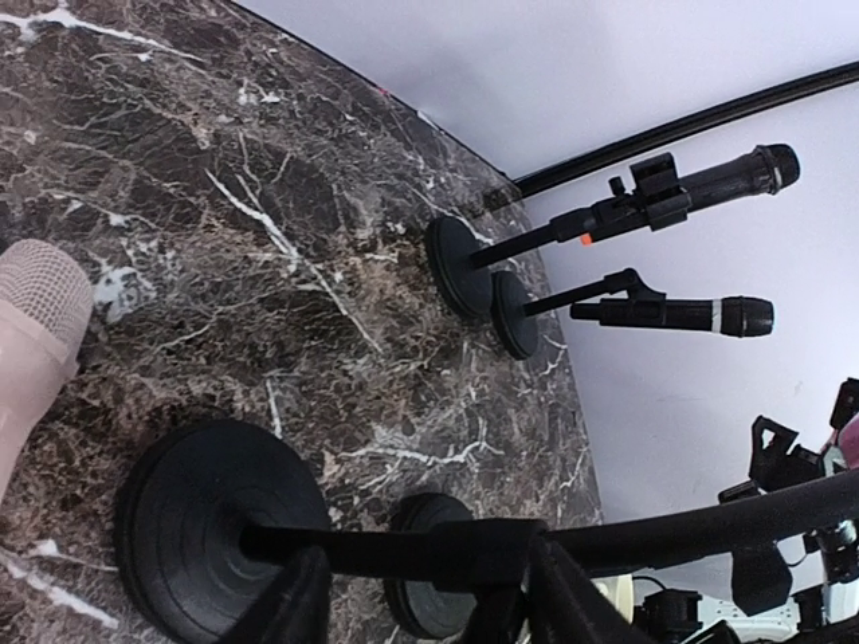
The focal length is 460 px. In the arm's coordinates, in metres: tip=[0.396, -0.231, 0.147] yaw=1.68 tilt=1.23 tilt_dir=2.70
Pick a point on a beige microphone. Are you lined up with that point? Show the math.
Beige microphone: pixel (46, 289)
Going straight down, the gripper lands at: (181, 546)
Offset right in the picture ≈ -0.081 m
Offset up in the picture ≈ 0.066 m
Picture right, in the arm's axes = (cos(yaw), sin(yaw)) = (cos(1.68), sin(1.68)) = (-0.109, 0.994)
Picture up, in the arm's axes = (-sin(yaw), cos(yaw)) = (-0.994, -0.109)
Move = offset right * picture right + offset up * picture up = -0.081 * (-0.109, 0.994) + 0.066 * (-0.994, -0.109) = (-0.057, -0.088) m
New position = tip + move = (0.396, -0.231) + (-0.057, -0.088) = (0.339, -0.319) m
Length of the move = sqrt((-0.057)^2 + (-0.088)^2) = 0.105 m
Lined up (within 0.02 m)? 0.105 >= 0.02, so no
